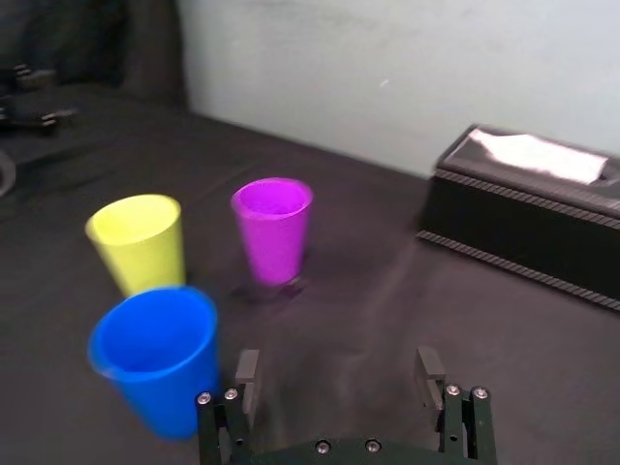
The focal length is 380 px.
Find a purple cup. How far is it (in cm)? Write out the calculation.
Pixel: (272, 205)
Edge pixels: (272, 178), (272, 285)
Apparent span = 285 − 178 = 107 px
True span ≈ 9.8 cm
Depth = focal length × true span / apparent span = 380 × 9.8 / 107 = 34.8 cm
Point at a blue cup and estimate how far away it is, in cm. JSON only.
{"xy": [153, 346], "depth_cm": 24.9}
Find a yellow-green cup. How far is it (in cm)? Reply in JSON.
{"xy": [145, 256], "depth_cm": 28.3}
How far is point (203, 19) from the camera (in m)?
0.935
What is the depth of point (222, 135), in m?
0.633
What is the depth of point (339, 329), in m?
0.318
